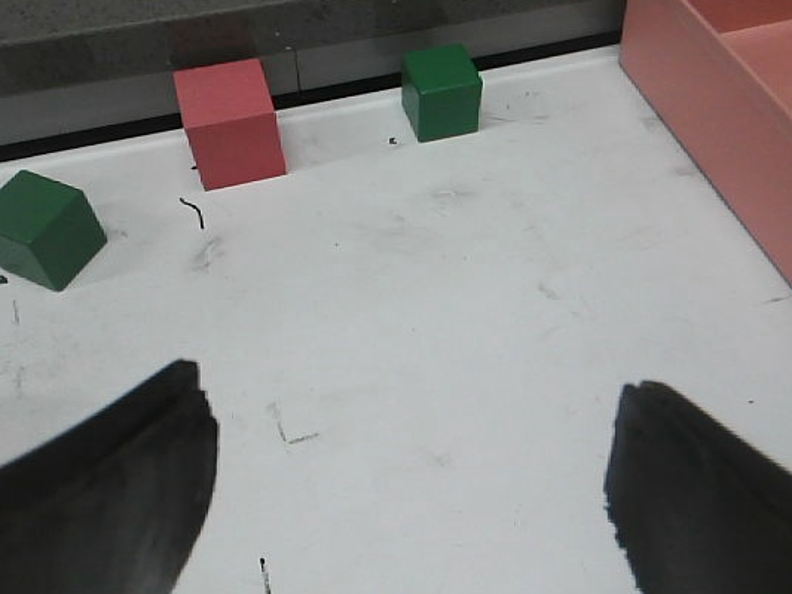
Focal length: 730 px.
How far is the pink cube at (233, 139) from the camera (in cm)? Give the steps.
Actual size ~ 8.1 cm
Opposite edges: (218, 66), (242, 182)
Size in the image = sqrt((242 - 218)**2 + (182 - 66)**2) = 118 px
Depth = focal length * actual size / size in the image = 730 * 8.1 / 118 = 50.1 cm
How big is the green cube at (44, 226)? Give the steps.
Actual size ~ 7.2 cm
Opposite edges: (0, 266), (82, 192)
Size in the image = sqrt((82 - 0)**2 + (266 - 192)**2) = 110 px
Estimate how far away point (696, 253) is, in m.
0.487
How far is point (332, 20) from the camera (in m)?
0.520
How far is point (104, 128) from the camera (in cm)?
54.1
